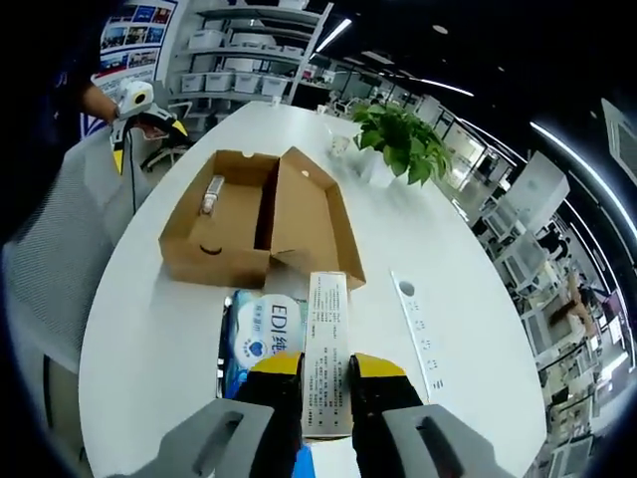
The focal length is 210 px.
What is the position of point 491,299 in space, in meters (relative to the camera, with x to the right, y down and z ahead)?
(0.540, 0.142, 0.535)

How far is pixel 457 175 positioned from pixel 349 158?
5.57 meters

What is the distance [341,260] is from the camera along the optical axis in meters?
0.39

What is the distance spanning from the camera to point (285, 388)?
0.07 metres

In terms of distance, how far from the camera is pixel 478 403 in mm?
277

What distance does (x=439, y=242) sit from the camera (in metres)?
0.62

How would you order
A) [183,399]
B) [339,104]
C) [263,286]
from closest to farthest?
[183,399]
[263,286]
[339,104]

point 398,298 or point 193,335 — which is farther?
point 398,298

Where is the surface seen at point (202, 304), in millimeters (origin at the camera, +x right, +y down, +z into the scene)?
(-181, 69, 260)

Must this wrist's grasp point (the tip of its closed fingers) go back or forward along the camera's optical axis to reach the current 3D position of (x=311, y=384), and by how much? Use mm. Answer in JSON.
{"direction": "back", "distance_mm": 30}

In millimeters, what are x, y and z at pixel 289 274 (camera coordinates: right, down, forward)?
(-65, 30, 347)

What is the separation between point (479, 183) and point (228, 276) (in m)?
6.53

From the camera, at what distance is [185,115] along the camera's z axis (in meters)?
1.45

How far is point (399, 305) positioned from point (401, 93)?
7177 mm

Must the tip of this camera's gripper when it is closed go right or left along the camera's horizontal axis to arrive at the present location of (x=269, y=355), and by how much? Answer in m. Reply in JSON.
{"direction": "left", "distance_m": 0.071}

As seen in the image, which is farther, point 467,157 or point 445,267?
point 467,157

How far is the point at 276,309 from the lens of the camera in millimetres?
233

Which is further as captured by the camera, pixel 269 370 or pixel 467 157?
pixel 467 157

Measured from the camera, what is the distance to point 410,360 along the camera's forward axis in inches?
12.32

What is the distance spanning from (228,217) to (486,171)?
21.824 ft

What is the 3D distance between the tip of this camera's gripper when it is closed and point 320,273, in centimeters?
5.6

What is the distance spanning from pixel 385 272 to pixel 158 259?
1.440 ft

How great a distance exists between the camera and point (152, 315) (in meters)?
0.21

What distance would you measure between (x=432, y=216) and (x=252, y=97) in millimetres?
2126

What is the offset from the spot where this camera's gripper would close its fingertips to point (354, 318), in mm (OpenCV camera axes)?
(33, 47, 209)

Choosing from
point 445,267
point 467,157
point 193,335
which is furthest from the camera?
point 467,157

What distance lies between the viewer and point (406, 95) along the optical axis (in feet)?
15.86
